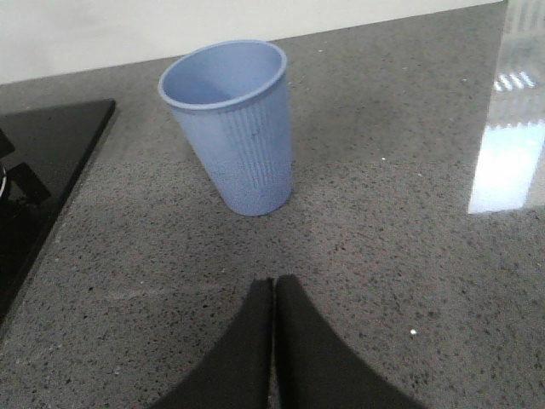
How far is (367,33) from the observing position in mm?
503

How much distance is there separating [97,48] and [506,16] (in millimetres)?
499

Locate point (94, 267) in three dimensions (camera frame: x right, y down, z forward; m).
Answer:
(-0.132, 0.053, 0.308)

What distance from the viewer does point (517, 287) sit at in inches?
9.50

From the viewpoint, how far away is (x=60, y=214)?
1.179 feet

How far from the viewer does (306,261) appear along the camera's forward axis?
0.916ft

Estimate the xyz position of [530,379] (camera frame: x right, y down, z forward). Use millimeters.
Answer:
(125, 90, 206)

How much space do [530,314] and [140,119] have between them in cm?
39.1

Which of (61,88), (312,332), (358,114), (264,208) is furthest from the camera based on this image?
(61,88)

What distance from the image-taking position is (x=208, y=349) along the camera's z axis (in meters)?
0.246

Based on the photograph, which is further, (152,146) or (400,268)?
(152,146)

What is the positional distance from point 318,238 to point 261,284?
19.0 cm

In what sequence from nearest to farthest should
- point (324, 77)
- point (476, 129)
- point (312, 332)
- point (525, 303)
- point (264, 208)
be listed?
1. point (312, 332)
2. point (525, 303)
3. point (264, 208)
4. point (476, 129)
5. point (324, 77)

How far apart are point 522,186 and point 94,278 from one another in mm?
310

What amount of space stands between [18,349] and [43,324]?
0.020 metres

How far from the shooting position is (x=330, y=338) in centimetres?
7.7

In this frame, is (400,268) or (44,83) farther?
(44,83)

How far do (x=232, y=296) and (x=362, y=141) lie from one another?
0.177 m

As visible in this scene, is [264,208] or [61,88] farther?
[61,88]

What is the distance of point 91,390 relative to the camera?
0.241 metres

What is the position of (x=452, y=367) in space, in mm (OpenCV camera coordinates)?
(91, 88, 217)

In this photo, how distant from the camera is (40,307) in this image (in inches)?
11.41

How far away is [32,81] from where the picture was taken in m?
0.572
